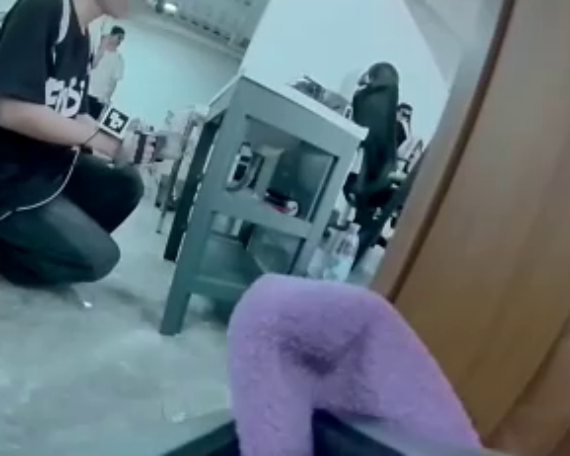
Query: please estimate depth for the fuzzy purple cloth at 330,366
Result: 3.5 in
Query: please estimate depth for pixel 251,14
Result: 160.8 in
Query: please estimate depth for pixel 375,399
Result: 3.4 in
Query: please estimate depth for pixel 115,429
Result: 18.9 in
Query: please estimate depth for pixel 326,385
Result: 3.5 in
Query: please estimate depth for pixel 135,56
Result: 175.6 in
